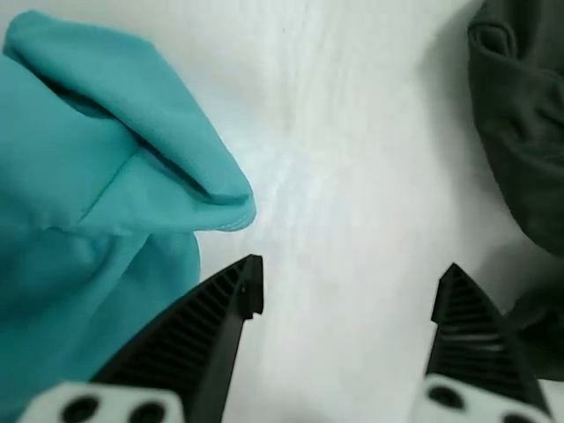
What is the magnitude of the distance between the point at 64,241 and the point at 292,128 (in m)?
0.101

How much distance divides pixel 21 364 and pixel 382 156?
15.9cm

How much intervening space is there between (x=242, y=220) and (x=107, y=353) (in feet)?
0.225

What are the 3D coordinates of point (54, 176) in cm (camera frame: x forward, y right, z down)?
(12.0, -6.8, -1.0)

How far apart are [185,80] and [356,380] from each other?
7.26 inches

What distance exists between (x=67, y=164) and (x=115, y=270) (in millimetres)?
41

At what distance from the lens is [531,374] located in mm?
81

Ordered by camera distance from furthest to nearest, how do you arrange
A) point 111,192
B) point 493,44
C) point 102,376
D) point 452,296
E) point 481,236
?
point 481,236
point 493,44
point 111,192
point 452,296
point 102,376

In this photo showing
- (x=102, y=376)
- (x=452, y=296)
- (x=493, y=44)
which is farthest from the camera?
(x=493, y=44)

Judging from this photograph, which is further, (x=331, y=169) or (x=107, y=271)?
(x=331, y=169)

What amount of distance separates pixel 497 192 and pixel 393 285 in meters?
0.067

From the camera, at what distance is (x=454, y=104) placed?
17.4 cm

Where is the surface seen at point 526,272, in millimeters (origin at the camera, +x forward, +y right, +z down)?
(203, 124, 31)

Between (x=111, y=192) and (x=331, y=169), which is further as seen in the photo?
(x=331, y=169)

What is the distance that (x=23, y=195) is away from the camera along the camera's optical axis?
0.378ft

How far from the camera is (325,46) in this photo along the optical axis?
6.54 inches

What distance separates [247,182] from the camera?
0.160m

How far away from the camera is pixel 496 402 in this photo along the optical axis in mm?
72

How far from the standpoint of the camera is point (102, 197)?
0.128 metres

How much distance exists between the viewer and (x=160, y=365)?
8.5 cm

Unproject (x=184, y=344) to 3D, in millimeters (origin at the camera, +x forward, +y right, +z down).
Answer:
(92, -22, 31)

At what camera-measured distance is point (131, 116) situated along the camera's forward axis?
13.9cm

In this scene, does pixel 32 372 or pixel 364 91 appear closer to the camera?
pixel 32 372
